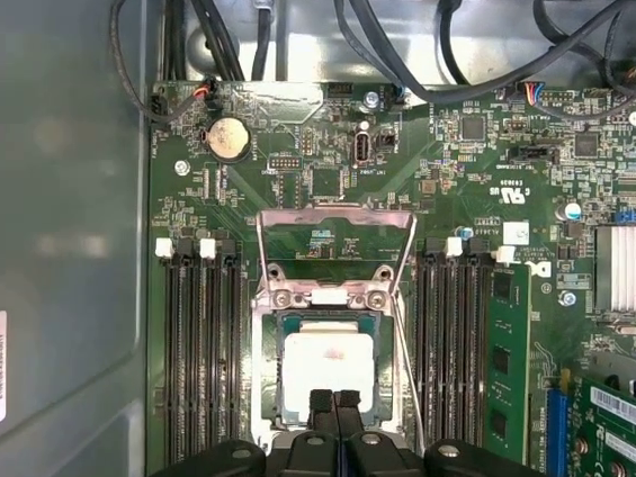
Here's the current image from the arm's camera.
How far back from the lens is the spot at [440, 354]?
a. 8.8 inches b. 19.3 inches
a. 8.8 inches
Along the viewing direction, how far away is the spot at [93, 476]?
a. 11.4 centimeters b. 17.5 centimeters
b. 17.5 centimeters
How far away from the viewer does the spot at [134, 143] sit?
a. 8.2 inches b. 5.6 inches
a. 8.2 inches
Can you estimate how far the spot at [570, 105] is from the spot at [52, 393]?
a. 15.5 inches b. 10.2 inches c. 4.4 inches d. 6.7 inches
b. 10.2 inches
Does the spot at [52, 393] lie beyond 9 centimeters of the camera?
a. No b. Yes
b. Yes
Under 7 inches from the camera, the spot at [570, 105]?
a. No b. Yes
a. No
